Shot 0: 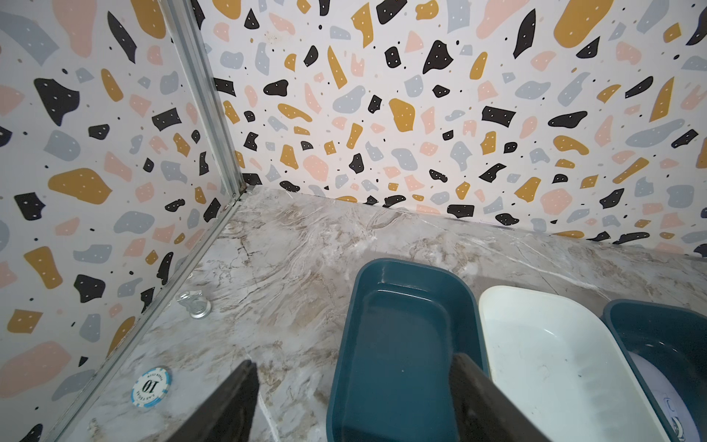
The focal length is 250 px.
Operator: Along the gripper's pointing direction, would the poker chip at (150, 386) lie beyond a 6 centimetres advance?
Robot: yes
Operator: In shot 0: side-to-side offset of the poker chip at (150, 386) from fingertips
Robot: left: 24.2 centimetres
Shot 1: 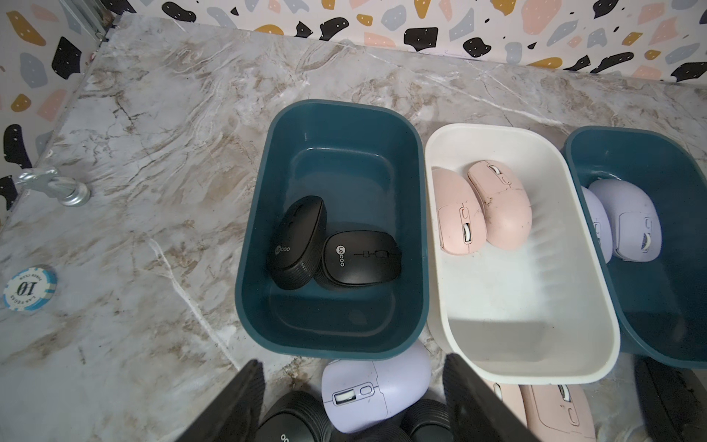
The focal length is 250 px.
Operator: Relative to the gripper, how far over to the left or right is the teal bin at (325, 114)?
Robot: left: 2.7 centimetres
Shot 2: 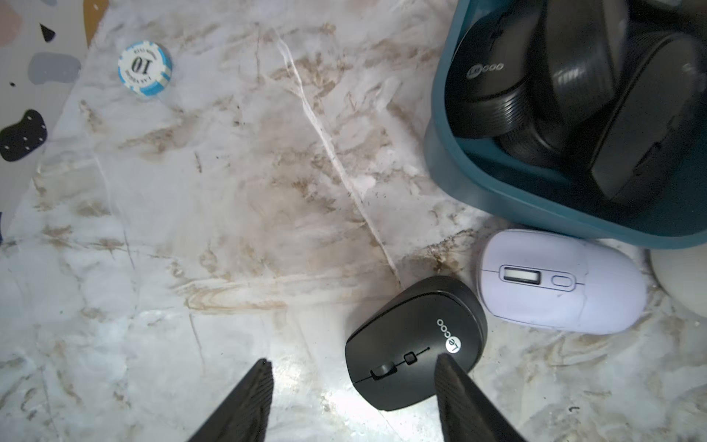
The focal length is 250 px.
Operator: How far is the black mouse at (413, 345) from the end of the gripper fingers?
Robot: 7.1 centimetres
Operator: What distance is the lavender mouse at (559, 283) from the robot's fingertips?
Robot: 13.6 centimetres
